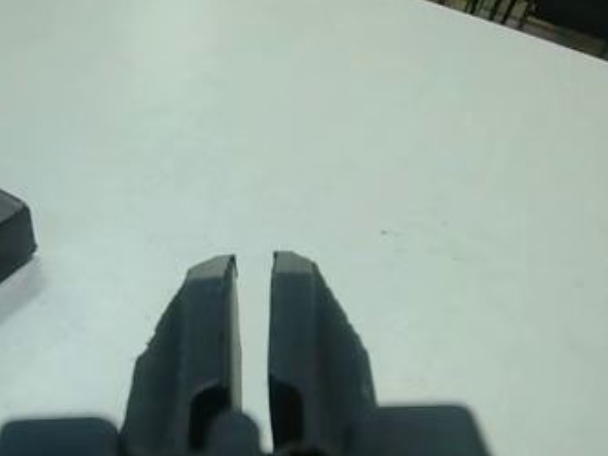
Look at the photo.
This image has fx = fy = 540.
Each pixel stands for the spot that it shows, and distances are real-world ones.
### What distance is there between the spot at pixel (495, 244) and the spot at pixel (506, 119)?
0.159 m

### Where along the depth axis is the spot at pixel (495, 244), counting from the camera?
0.300 m

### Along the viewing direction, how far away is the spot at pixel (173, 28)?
0.432 m

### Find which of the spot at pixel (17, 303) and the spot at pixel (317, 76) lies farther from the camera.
the spot at pixel (317, 76)

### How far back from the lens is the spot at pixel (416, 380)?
0.217 m

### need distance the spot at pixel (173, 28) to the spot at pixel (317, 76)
0.120 m

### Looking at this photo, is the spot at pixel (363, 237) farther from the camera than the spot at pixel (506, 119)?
nope

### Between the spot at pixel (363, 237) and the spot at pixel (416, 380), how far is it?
0.087 m

